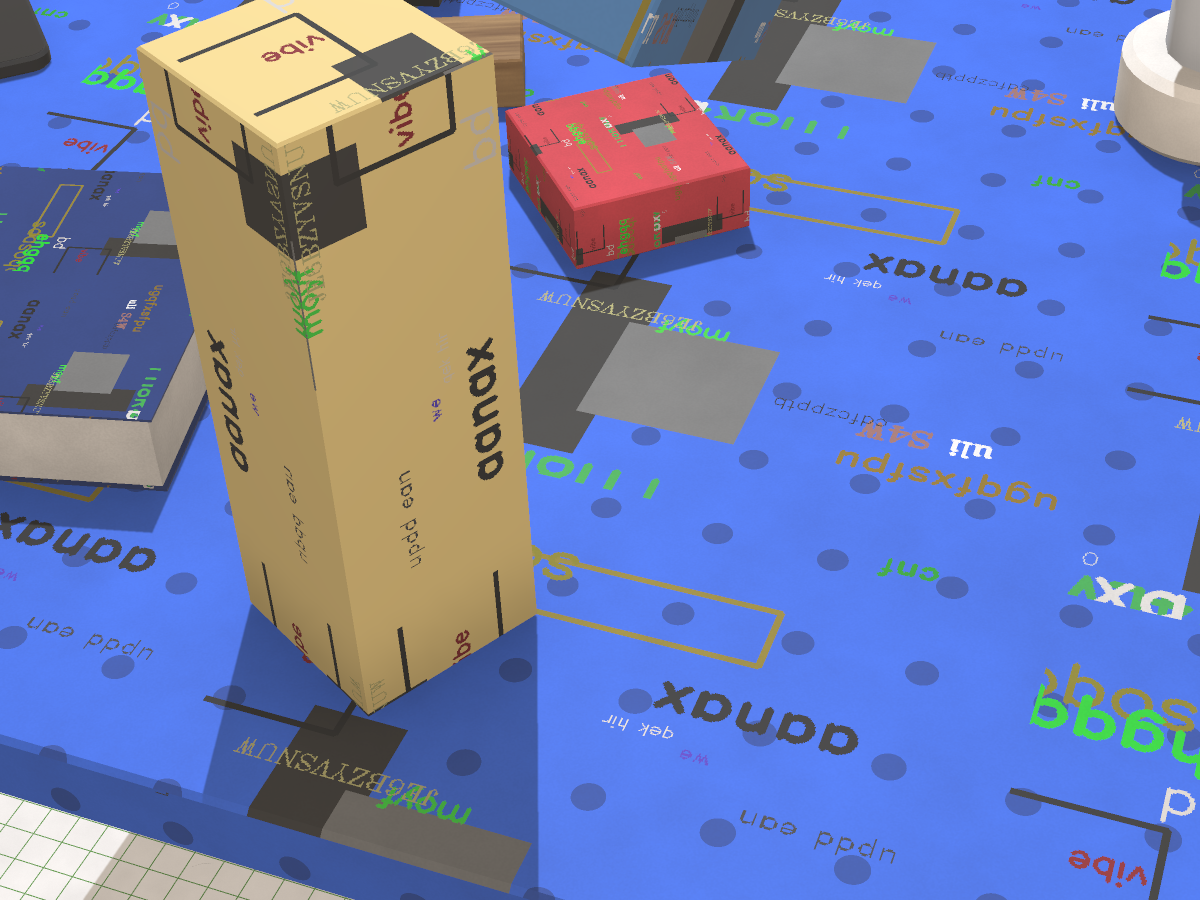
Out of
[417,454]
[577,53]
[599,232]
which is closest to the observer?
[417,454]

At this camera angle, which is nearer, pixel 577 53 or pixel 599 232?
pixel 599 232

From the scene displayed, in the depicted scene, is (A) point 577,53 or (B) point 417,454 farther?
(A) point 577,53

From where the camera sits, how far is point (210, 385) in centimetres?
60.5

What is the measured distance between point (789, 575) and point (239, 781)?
191mm

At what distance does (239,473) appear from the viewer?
0.620 metres

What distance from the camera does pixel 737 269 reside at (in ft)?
2.632

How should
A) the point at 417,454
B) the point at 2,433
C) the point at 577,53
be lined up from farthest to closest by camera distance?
the point at 577,53
the point at 2,433
the point at 417,454

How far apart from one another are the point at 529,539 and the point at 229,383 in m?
0.108

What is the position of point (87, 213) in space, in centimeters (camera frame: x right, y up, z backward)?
(-20.0, 9.2, -79.0)

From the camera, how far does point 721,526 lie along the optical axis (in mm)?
688

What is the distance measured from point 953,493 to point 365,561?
0.719 ft

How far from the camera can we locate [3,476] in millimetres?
720

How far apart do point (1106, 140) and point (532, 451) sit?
1.017 ft

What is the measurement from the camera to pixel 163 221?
30.86 inches

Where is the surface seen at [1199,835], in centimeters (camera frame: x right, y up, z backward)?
(17.3, -11.1, -58.2)

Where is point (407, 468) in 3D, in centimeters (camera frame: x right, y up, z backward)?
(-5.5, -0.5, -58.2)

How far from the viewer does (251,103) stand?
0.509 meters

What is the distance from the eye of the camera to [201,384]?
74.8 centimetres

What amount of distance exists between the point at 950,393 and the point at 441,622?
22.2cm

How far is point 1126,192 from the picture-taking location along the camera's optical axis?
834mm

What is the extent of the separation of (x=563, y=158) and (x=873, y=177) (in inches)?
5.28

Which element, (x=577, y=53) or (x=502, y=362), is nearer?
(x=502, y=362)
